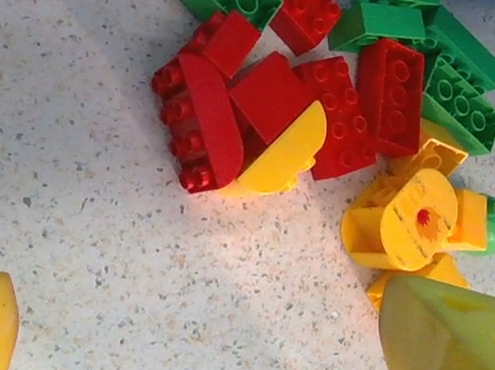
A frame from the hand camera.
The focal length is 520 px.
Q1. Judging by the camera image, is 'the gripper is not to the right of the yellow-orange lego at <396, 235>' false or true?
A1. true

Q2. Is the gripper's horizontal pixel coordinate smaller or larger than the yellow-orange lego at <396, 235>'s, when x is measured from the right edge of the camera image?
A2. larger

